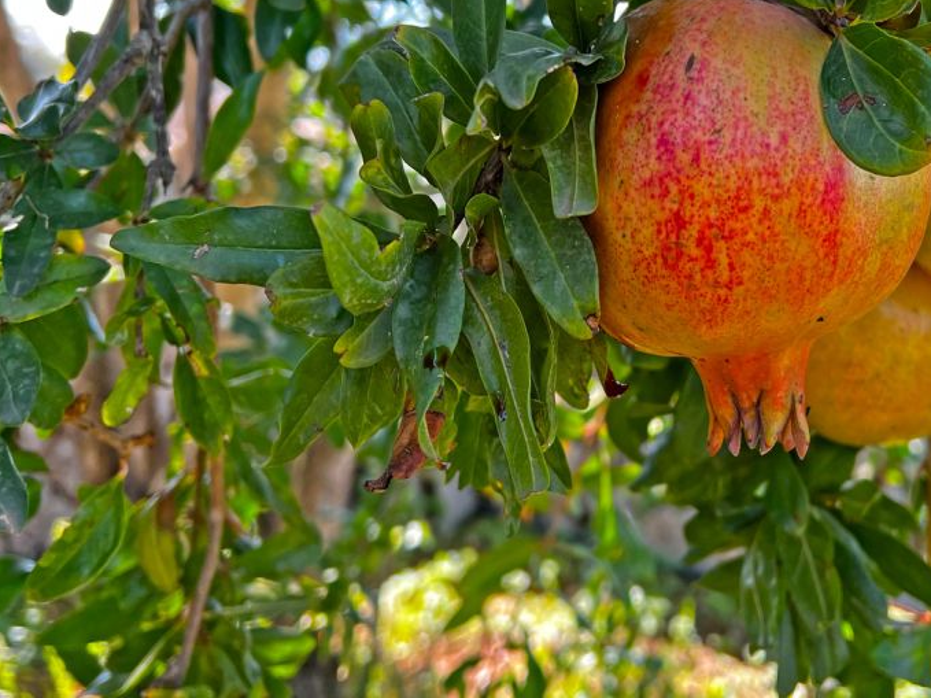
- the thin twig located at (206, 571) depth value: 0.654 metres
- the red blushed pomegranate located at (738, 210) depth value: 0.385 metres
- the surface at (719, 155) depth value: 0.385 metres
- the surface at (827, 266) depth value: 0.394 metres
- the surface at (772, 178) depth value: 0.386 metres
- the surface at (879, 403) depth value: 0.540 metres
